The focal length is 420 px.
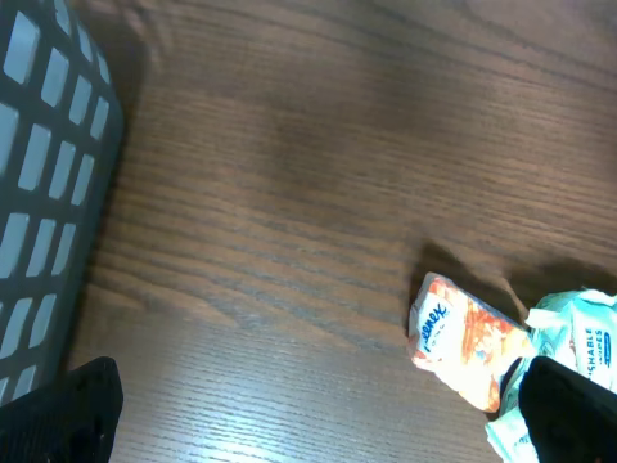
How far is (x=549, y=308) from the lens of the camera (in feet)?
0.73

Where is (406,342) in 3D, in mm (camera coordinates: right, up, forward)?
(61, -68, 255)

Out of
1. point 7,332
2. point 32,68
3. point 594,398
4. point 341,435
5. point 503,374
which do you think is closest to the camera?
point 594,398

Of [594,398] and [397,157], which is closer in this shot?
[594,398]

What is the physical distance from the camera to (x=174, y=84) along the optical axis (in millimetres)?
273

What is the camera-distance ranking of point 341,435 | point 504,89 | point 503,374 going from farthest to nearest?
point 504,89
point 341,435
point 503,374

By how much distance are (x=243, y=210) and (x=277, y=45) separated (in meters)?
0.11

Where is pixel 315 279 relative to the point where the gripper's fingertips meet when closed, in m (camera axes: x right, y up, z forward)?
(0.003, 0.004, 0.164)

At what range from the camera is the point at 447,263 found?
0.26 metres

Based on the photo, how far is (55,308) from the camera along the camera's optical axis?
23.0cm

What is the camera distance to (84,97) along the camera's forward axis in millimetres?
200

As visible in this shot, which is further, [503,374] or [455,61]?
[455,61]

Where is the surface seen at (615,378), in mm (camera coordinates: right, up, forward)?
(160, -77, 211)

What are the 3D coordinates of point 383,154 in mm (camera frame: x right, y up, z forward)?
(48, 49, 267)

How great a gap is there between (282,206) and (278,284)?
49mm

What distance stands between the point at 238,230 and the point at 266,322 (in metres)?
0.06

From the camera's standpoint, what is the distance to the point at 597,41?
10.78 inches

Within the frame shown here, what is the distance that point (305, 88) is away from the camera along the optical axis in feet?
0.89

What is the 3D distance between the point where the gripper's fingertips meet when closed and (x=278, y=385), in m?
0.17

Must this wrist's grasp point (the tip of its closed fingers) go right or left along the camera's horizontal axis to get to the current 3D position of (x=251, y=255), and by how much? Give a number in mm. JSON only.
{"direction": "left", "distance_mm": 37}

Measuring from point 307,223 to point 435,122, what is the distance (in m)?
0.11

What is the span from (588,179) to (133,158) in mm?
293

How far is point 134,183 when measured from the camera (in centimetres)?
26.7

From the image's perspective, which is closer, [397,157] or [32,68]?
[32,68]

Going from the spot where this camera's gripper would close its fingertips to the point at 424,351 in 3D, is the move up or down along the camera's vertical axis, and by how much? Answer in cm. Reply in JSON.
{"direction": "down", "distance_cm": 2.8}

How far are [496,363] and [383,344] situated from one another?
66 millimetres

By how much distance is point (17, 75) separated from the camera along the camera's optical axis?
0.495 feet
